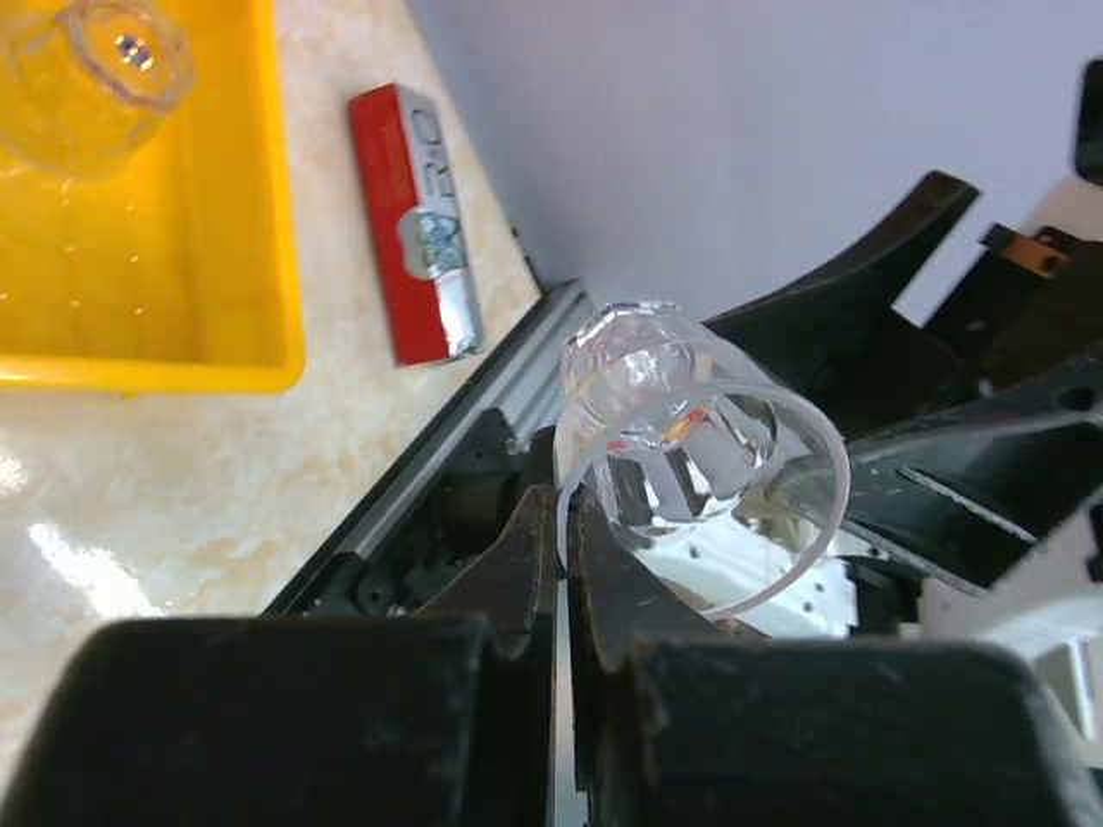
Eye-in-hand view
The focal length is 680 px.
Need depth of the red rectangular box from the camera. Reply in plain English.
Estimated at 444 millimeters.

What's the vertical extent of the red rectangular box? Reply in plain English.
It's 47 millimeters tall.

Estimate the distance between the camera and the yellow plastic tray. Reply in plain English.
Depth: 341 millimeters.

